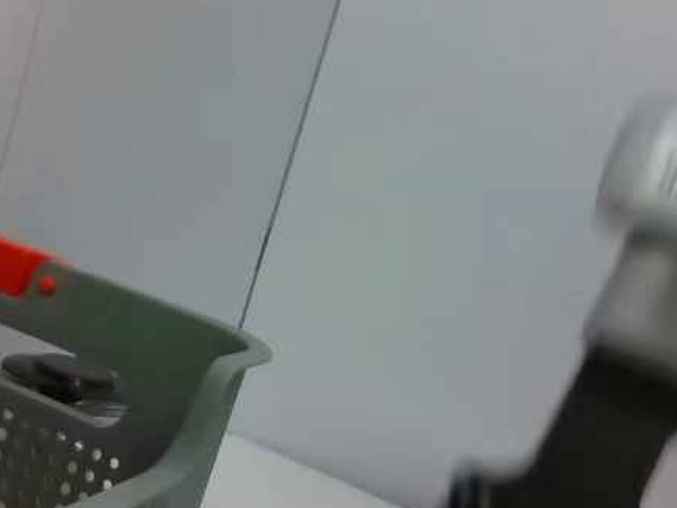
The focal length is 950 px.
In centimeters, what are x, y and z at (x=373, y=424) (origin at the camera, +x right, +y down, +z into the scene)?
(3.3, 15.9, 89.2)

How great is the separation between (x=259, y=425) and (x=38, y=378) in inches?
16.98

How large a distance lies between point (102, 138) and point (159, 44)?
81 millimetres

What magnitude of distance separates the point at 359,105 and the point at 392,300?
18.2 centimetres

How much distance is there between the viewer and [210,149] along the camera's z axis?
78.3 centimetres

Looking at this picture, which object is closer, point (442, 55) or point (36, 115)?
point (36, 115)

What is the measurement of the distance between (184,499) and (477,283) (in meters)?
0.556

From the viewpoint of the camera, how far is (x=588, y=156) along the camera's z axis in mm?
842

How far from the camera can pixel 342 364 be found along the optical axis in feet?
2.947

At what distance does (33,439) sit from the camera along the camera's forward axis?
0.427m

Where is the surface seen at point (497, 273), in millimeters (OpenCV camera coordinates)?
(141, 18, 862)

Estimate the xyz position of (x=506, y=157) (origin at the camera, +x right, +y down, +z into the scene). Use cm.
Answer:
(14.8, -8.5, 85.7)

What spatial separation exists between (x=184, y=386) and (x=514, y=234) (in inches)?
20.09

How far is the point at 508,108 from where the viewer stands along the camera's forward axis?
0.855m

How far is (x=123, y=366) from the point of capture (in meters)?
0.416

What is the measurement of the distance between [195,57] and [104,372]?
0.918ft

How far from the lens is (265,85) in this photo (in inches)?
32.79

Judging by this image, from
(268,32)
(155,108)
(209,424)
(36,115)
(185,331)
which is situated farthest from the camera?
(268,32)

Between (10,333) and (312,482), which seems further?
(312,482)

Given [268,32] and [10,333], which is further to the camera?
[268,32]

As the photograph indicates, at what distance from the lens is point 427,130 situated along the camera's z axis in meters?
0.872

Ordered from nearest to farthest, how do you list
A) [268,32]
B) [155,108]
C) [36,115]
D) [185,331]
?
[185,331] → [36,115] → [155,108] → [268,32]

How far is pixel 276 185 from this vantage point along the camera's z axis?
904mm
